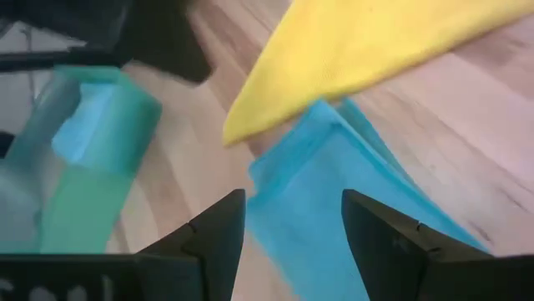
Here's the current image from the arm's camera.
<question>Sideways move to line up with the blue cloth at (330, 157), please.</question>
<answer>3.3 centimetres to the right.</answer>
<question>In the direction the gripper is pointing, how far off is the blue cloth at (330, 157)?</question>
<answer>7.8 centimetres.</answer>
